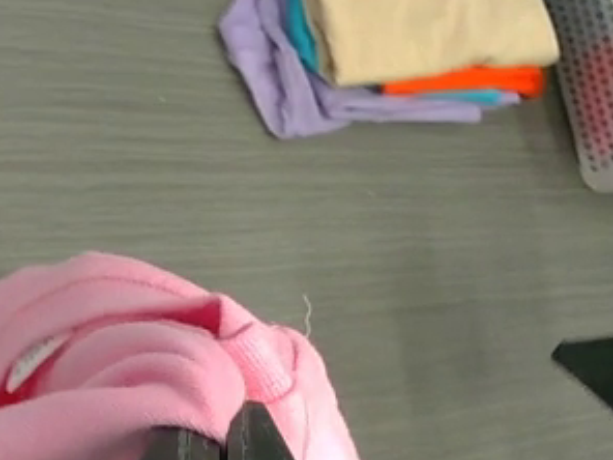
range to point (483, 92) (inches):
26.5
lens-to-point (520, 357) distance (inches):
25.9
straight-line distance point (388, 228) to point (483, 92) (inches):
5.6
